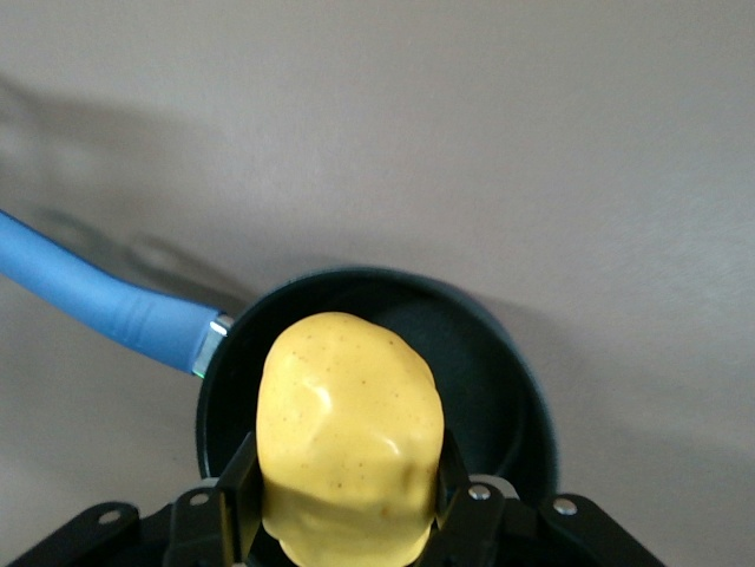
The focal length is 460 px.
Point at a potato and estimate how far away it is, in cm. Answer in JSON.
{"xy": [347, 432], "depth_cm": 12.3}
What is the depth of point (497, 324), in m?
0.25
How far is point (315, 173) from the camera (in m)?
0.29
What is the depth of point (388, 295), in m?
0.28
